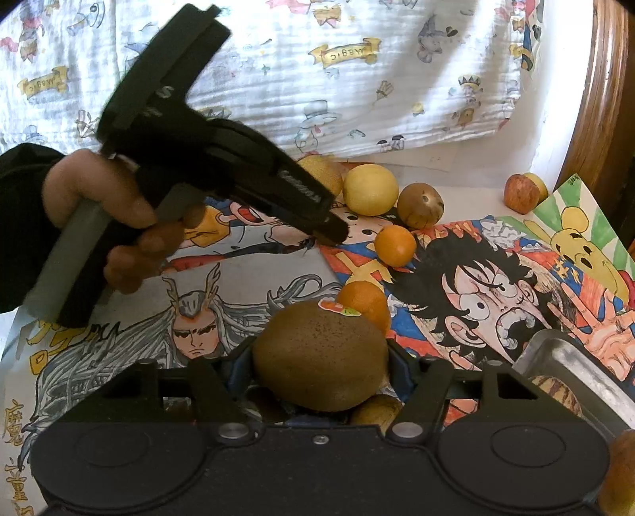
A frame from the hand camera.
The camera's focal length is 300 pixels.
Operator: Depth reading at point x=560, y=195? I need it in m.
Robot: 0.372 m.
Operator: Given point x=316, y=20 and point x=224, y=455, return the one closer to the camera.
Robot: Point x=224, y=455.
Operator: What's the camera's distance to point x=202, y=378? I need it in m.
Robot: 0.079 m.
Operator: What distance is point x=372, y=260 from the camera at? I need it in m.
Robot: 0.247 m.
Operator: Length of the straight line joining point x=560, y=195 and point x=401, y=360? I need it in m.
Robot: 0.492 m.
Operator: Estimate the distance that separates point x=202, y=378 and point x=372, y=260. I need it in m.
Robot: 0.190 m.
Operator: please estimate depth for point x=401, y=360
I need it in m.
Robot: 0.107 m.
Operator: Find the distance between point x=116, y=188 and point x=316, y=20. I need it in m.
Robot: 0.229 m.
